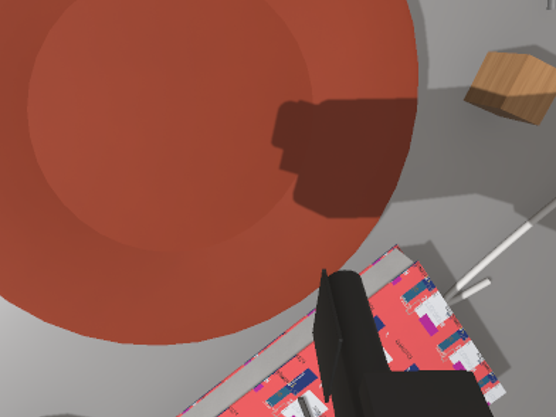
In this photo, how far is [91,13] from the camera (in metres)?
0.212

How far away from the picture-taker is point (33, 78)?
0.213 meters

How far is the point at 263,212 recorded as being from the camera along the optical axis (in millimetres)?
278

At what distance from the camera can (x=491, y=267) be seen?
0.356 meters

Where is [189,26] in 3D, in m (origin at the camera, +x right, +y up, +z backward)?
(-0.044, 0.090, -0.228)

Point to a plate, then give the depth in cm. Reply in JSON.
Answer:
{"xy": [152, 128], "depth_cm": 24.0}

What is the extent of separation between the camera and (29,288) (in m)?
0.237

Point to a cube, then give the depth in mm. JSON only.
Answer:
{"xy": [515, 87], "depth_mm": 269}

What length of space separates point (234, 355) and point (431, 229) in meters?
0.157

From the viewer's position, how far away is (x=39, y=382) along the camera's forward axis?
0.276 m

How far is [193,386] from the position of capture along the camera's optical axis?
314 mm

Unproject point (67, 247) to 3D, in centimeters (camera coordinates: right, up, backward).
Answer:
(-11.5, -2.1, -24.3)

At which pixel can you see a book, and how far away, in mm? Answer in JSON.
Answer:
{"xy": [287, 372], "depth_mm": 301}

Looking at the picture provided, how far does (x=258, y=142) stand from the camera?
0.261 meters
